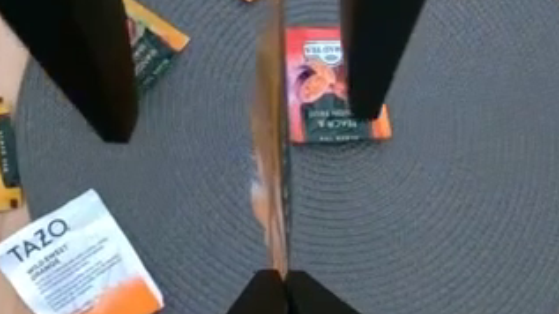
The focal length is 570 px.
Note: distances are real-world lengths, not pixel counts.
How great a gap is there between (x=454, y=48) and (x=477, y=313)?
6.68 inches

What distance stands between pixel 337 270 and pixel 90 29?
27.9 cm

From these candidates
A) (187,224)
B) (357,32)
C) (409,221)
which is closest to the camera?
(357,32)

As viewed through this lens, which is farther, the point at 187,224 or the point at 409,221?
the point at 409,221

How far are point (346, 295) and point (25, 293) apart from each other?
182mm

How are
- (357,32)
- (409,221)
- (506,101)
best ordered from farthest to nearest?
(506,101), (409,221), (357,32)

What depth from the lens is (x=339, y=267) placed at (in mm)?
339

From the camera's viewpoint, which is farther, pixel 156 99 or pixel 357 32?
pixel 156 99

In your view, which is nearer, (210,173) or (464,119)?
(210,173)

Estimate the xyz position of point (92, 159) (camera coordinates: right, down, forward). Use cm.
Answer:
(-10.9, 0.2, 32.6)

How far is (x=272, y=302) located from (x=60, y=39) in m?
0.049

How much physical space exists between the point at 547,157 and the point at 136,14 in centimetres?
27.6

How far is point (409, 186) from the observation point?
0.360 meters

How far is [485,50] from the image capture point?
15.48 inches

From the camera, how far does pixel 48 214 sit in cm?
31.3

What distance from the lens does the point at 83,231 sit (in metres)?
0.311

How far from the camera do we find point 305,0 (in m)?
0.376

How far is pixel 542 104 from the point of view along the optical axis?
15.46 inches

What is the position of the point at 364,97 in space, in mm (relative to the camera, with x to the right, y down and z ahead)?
(12, -8, 86)

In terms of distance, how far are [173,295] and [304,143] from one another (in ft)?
0.392

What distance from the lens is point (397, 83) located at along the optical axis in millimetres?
375

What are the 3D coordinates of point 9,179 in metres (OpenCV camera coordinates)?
(-0.153, 0.012, 0.312)

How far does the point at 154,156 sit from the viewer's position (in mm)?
333
